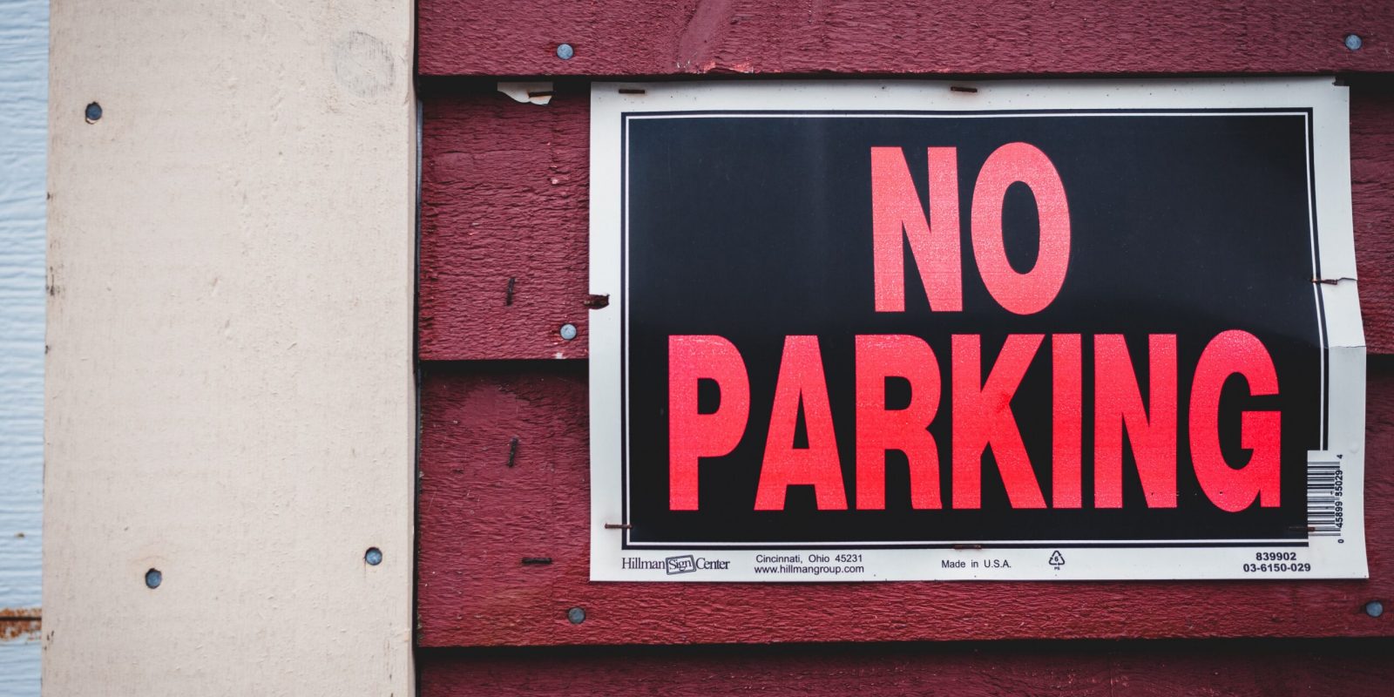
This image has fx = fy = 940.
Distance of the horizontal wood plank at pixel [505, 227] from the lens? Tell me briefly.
It's roughly 14.9 in from the lens.

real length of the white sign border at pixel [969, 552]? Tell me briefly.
12.0 in, roughly.

